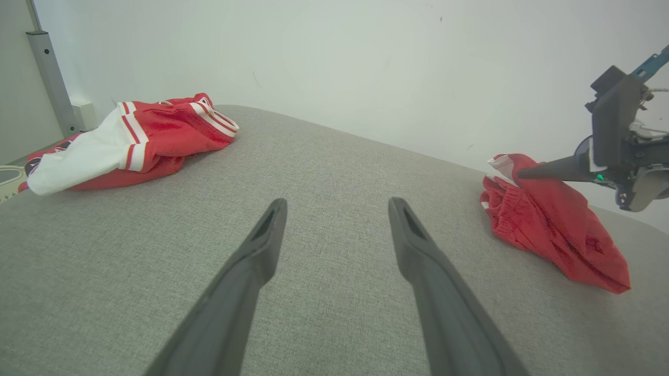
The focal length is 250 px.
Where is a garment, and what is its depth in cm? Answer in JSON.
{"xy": [544, 221], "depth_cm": 28.8}
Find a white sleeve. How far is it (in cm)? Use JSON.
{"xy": [96, 153], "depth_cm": 23.9}
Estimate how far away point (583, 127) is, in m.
0.58
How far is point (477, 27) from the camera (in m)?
0.52
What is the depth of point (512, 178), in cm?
32.2
